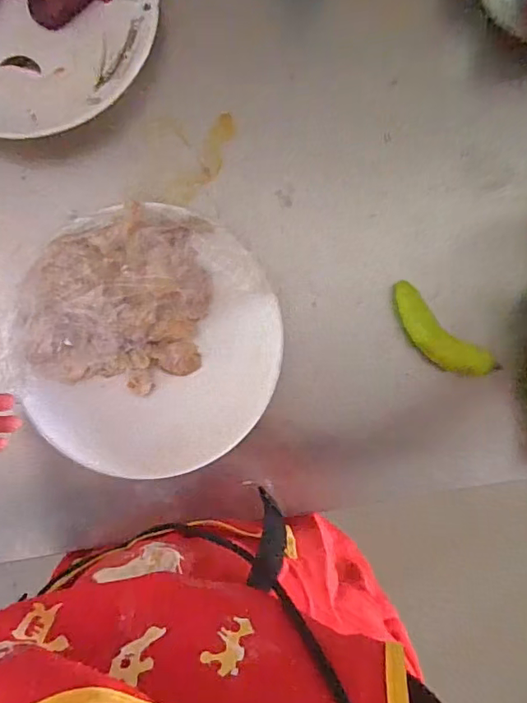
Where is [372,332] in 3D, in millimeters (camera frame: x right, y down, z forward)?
(114, -20, 533)

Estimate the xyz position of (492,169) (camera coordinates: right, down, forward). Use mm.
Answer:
(239, -189, 539)

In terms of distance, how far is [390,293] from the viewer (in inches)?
20.71

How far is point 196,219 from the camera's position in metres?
0.485

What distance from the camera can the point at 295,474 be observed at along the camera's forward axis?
53.2cm

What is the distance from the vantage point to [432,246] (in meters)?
0.532

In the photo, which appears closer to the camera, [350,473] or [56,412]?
[56,412]

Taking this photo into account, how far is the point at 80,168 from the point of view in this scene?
0.512 meters

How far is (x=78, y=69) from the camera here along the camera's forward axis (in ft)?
1.650

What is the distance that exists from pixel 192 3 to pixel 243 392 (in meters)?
0.392

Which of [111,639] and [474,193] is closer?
[111,639]

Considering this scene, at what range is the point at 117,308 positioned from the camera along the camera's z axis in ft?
1.534

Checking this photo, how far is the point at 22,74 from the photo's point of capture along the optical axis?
49.1 centimetres

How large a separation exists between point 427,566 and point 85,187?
52.9 centimetres

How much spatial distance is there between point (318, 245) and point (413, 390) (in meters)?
0.184

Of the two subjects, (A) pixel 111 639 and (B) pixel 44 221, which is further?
(B) pixel 44 221

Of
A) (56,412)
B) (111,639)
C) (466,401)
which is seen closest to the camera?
(111,639)

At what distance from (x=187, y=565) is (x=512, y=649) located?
1.178 ft

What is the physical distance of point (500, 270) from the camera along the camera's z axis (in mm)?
534

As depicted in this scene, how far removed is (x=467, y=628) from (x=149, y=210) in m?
0.513

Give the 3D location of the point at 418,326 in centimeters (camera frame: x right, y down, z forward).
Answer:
(15.4, -2.4, 50.9)

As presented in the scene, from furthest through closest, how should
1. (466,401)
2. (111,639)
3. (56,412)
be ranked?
(466,401) > (56,412) > (111,639)

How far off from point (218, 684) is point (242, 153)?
0.473 metres
